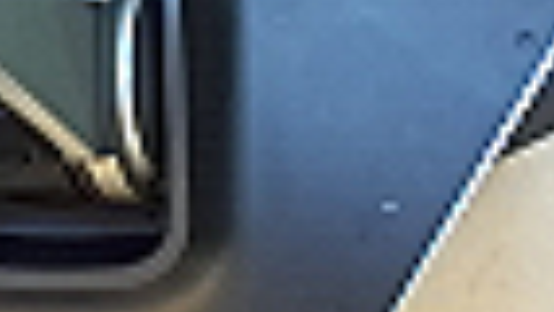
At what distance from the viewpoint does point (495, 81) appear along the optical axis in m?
0.386

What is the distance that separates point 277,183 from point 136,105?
0.097 m

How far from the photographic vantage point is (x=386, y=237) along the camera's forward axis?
390mm

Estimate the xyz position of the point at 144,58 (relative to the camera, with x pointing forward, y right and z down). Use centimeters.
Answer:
(34.5, -6.6, -4.9)

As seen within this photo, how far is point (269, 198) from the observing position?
395 millimetres

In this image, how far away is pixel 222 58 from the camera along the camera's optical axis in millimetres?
398

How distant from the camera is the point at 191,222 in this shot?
0.393m

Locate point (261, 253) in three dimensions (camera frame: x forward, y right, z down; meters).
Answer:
(0.396, -0.010, 0.053)

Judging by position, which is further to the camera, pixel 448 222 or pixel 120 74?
pixel 448 222

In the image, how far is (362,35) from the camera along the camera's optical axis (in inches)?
15.48

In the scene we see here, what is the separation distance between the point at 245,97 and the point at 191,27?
0.052 metres

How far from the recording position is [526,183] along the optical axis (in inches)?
26.17

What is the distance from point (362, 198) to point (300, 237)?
0.039 metres

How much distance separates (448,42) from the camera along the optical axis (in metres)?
0.389

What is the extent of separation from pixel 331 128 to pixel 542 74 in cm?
11.0

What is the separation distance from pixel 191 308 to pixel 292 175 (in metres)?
0.094

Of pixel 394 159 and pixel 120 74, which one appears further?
pixel 394 159

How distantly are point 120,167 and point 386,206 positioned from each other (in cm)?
14.3

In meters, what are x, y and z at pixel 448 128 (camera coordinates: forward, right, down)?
(0.388, 0.088, -0.015)

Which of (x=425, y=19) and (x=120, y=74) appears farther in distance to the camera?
(x=425, y=19)

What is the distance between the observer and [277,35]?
15.60 inches
